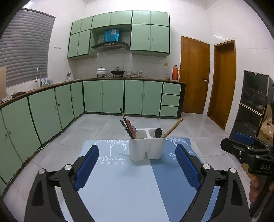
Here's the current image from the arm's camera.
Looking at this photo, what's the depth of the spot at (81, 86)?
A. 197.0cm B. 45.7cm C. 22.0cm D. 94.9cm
A. 197.0cm
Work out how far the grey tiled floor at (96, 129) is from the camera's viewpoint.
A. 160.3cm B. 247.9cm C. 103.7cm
A. 160.3cm
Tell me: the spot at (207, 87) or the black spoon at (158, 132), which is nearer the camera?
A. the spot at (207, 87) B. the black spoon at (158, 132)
B. the black spoon at (158, 132)
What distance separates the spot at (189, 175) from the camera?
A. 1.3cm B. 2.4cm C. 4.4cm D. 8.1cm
D. 8.1cm
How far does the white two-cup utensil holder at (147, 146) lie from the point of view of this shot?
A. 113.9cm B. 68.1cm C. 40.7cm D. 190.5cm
C. 40.7cm
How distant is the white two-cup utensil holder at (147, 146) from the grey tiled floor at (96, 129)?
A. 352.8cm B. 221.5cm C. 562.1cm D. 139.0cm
D. 139.0cm
